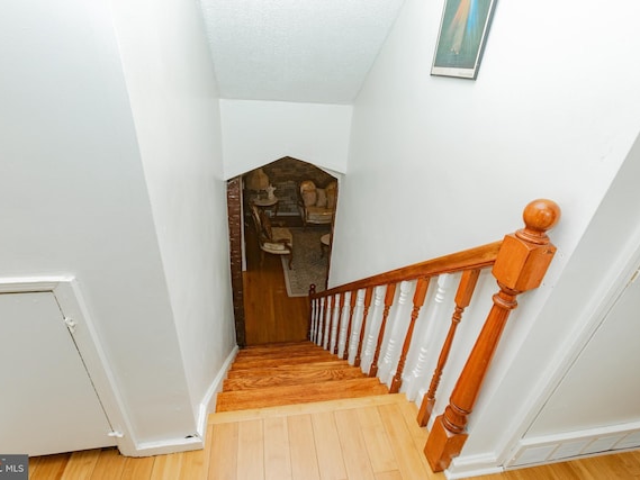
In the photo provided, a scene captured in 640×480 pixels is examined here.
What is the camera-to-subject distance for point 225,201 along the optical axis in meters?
2.89

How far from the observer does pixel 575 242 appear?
76cm

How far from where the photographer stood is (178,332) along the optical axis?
110 centimetres

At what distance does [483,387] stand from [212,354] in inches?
57.5

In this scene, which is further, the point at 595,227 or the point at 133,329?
the point at 133,329

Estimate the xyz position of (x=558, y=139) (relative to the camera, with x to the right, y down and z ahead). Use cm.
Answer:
(57, -24, 80)

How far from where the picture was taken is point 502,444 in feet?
4.00

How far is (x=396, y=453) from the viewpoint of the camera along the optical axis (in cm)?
134

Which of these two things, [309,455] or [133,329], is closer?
[133,329]

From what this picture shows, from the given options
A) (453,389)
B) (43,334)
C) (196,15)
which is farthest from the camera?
(196,15)

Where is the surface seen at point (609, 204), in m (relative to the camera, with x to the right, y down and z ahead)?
(0.61, -0.08, 0.71)

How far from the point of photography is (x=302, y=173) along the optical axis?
21.2 feet

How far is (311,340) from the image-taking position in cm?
394

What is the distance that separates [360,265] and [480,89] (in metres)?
1.53

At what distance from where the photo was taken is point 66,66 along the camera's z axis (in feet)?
2.13

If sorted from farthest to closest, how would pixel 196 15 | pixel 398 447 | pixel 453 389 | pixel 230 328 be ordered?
pixel 230 328, pixel 196 15, pixel 398 447, pixel 453 389

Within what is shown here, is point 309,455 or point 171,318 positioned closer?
point 171,318

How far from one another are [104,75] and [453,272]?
1.10m

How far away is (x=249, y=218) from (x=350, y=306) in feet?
14.9

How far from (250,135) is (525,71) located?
214 cm

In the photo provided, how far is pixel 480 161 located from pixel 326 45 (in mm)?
1427

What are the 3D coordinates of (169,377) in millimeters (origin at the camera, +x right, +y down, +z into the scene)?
(-548, 497, 1165)

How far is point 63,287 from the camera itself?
878mm
